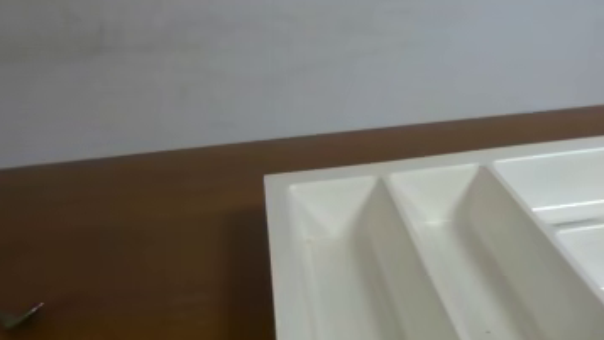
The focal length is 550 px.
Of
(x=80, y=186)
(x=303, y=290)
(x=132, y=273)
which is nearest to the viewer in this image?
(x=303, y=290)

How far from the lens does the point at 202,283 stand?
40.4 cm

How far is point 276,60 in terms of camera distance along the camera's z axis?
59.4cm

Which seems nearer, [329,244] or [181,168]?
[329,244]

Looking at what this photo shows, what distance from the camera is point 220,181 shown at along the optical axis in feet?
1.790

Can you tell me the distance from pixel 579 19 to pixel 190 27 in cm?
42.0

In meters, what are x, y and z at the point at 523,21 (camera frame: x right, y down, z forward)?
(0.240, -0.161, 0.597)

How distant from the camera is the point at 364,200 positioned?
1.403ft

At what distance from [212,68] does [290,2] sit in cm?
10.6

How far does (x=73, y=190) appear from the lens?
0.557 m

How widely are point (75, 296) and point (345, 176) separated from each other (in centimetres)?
22.0

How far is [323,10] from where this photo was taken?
1.897 ft

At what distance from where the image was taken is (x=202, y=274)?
0.413m

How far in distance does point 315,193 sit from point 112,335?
17.6 centimetres

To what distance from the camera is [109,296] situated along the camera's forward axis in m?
0.399

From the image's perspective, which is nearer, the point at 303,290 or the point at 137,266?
the point at 303,290

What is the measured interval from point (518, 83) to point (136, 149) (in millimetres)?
439

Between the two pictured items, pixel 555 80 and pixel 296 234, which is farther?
pixel 555 80

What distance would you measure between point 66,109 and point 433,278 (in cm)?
45.5

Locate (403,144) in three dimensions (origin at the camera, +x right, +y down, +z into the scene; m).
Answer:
(0.108, -0.026, 0.586)

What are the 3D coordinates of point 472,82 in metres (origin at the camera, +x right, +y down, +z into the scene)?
(0.193, -0.099, 0.621)

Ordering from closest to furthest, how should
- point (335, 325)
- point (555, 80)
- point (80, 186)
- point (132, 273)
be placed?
point (335, 325)
point (132, 273)
point (80, 186)
point (555, 80)

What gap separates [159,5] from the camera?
56.4cm
